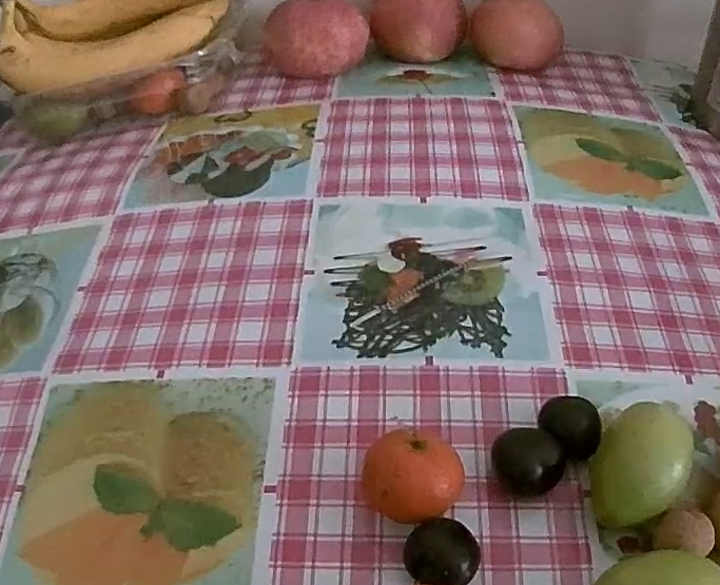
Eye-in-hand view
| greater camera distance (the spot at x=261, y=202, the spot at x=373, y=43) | spot at x=373, y=43 |
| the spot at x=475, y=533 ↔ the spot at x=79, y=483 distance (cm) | 16.8 |
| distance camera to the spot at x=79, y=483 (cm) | 25.1 |
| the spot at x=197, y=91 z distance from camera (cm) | 45.8 |
